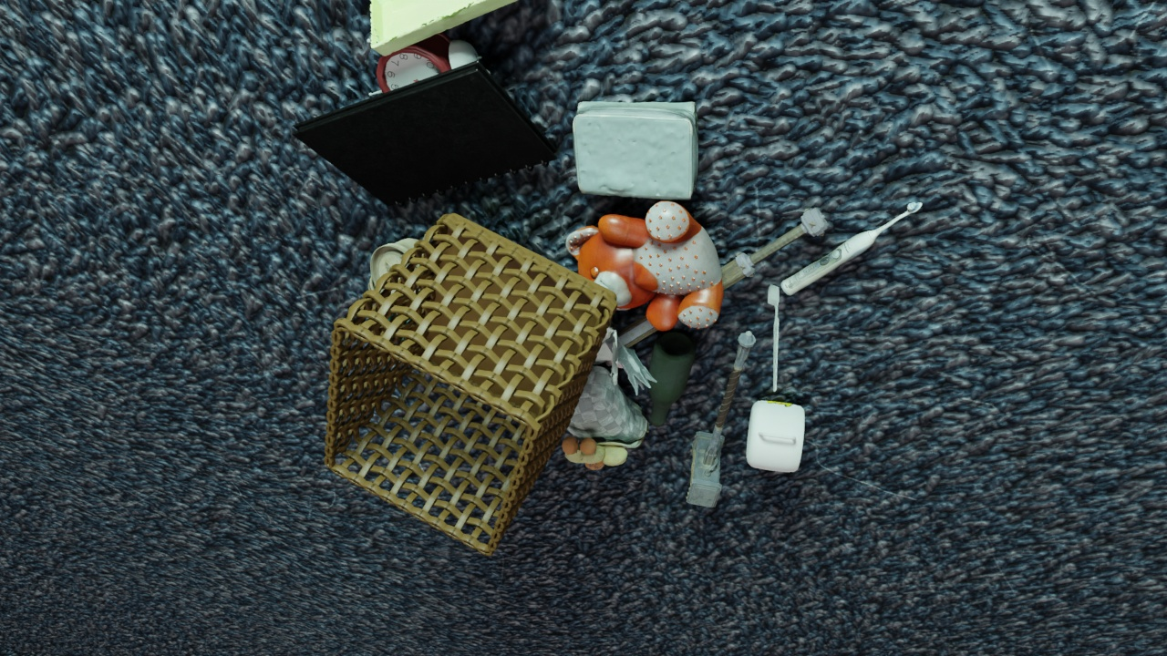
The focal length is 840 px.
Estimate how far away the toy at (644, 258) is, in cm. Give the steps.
Edge pixels: (568, 250), (716, 251)
Physical size parallel to the image plane ≈ 17.2 cm
Size in the image = √((716 - 568)² + (251 - 250)²) = 148 px
Depth = focal length · physical size / size in the image = 840 · 17.2 / 148 = 97.6 cm
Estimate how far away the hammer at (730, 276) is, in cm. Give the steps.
Edge pixels: (598, 352), (826, 218)
Physical size parallel to the image plane ≈ 31.4 cm
Size in the image = √((826 - 598)² + (352 - 218)²) = 264 px
Depth = focal length · physical size / size in the image = 840 · 31.4 / 264 = 99.9 cm
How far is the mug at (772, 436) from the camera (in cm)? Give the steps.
Edge pixels: (776, 401), (776, 472)
Physical size parallel to the image plane ≈ 9.7 cm
Size in the image = 472 - 401 = 71 px
Depth = focal length · physical size / size in the image = 840 · 9.7 / 71 = 114.8 cm
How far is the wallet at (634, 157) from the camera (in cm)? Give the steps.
Edge pixels: (574, 150), (697, 150)
Physical size parallel to the image plane ≈ 13.0 cm
Size in the image = 697 - 574 = 123 px
Depth = focal length · physical size / size in the image = 840 · 13.0 / 123 = 88.8 cm
